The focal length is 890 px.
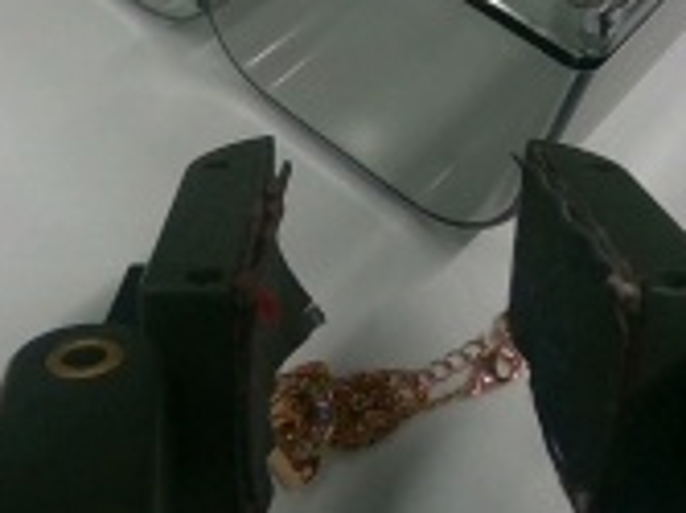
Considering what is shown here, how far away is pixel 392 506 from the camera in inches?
4.62

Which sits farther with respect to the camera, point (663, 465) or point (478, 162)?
point (478, 162)

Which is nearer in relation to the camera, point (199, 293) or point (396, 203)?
point (199, 293)

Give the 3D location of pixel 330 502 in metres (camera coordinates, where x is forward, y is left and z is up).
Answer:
(0.117, 0.002, -0.031)

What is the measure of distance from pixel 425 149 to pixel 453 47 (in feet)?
0.077

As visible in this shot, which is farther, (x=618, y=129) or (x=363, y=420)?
(x=618, y=129)

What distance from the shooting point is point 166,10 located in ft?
0.501

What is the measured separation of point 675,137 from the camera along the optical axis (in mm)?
156

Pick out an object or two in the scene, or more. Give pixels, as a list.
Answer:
- little copper-coloured chain (371,391)

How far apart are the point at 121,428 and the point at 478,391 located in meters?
0.074

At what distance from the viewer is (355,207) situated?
0.139m

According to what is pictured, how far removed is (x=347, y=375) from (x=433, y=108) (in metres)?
0.039

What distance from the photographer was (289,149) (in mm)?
144

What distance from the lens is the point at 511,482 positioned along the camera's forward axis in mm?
121

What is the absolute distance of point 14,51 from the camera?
0.486 feet

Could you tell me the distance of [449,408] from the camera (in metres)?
0.125

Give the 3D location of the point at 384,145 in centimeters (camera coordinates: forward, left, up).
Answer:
(13.6, -0.6, 1.7)

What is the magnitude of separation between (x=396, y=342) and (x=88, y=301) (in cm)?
4.4
